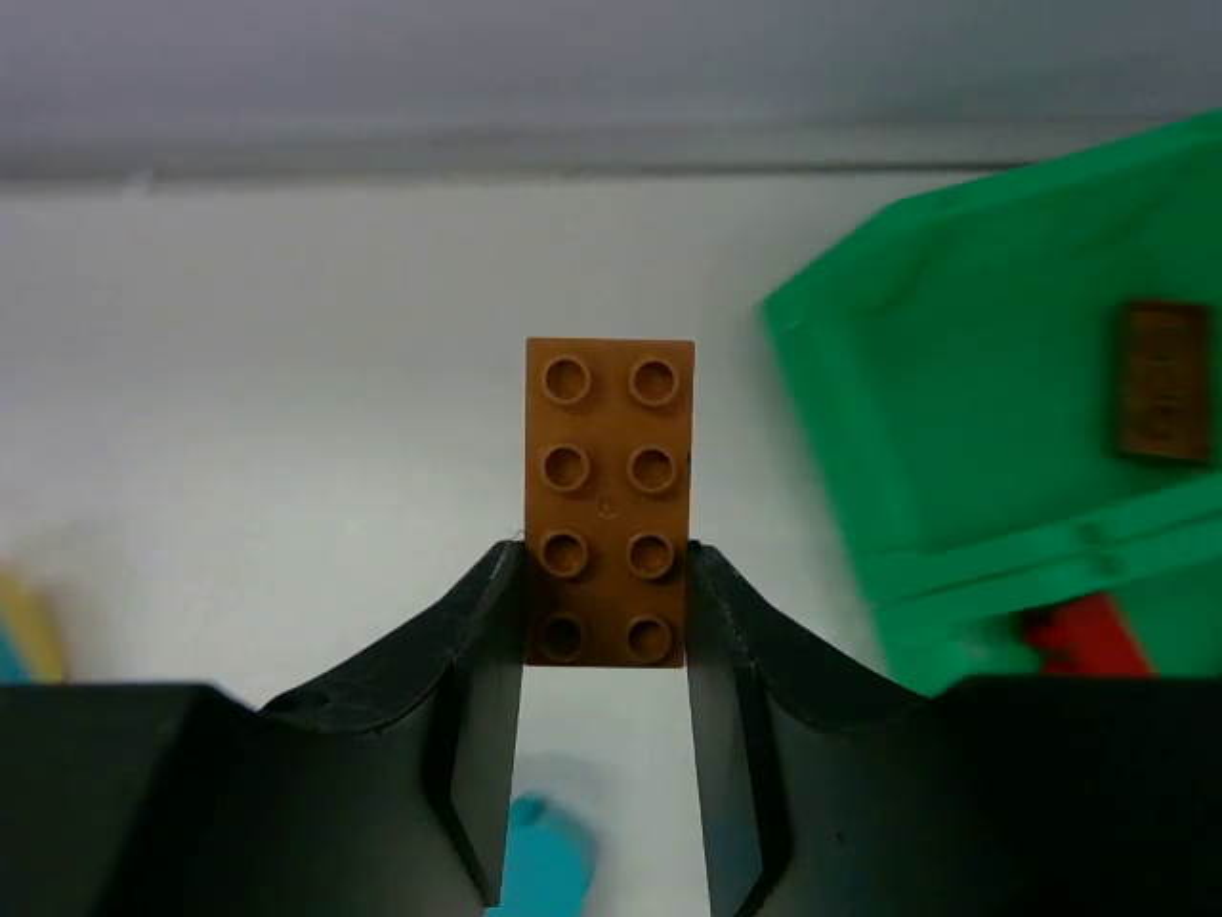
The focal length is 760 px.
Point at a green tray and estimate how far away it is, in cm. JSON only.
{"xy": [944, 342], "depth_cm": 29.7}
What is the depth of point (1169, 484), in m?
0.28
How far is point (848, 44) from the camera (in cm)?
30.9
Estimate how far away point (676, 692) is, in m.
0.28
